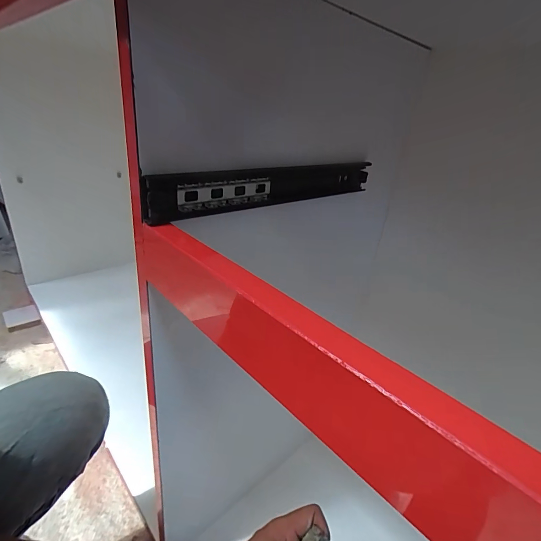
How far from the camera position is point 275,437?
1.934 feet

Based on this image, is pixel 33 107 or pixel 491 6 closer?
pixel 491 6

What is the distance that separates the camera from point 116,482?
2.172 feet

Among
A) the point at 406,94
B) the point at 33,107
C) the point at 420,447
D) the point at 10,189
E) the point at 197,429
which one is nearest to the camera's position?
the point at 420,447

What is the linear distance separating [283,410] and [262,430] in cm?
5.0

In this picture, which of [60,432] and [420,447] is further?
[60,432]

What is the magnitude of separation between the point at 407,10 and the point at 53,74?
0.857 m

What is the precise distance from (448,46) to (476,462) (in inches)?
19.48

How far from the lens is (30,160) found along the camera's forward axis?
1.014 m

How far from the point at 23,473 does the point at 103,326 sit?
602mm

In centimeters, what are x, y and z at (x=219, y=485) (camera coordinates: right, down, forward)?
(-8.7, 36.7, 56.2)

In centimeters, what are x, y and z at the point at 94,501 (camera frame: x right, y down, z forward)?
(-33.5, 43.9, 62.6)

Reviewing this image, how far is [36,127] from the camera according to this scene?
0.921 m

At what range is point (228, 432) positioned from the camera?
587mm

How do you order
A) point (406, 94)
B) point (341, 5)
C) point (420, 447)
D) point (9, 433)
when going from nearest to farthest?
point (420, 447)
point (341, 5)
point (9, 433)
point (406, 94)

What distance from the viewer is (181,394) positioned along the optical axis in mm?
580

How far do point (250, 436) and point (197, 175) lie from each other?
498 mm

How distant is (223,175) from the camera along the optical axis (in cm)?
27.4

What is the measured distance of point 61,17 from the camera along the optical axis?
68.7 cm

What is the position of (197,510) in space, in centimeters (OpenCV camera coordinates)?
(-12.0, 39.6, 54.4)

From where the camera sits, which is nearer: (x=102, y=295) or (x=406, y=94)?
(x=406, y=94)

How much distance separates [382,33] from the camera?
13.72 inches

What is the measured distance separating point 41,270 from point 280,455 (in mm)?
1014
